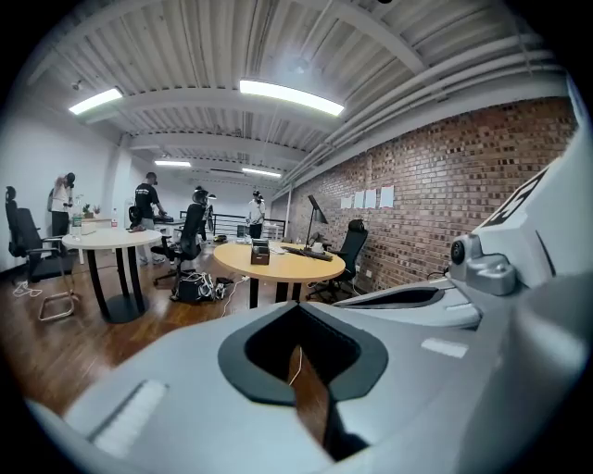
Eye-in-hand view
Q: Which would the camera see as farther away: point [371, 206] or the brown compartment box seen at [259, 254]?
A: point [371, 206]
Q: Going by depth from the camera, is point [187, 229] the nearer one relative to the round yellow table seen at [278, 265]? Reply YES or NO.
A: NO
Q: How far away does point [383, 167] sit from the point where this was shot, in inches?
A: 71.4 inches
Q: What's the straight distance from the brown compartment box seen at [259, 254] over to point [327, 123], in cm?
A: 265.9 centimeters
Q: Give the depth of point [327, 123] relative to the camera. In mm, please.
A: 2121 millimeters
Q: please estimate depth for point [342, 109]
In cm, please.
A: 131.3 centimeters
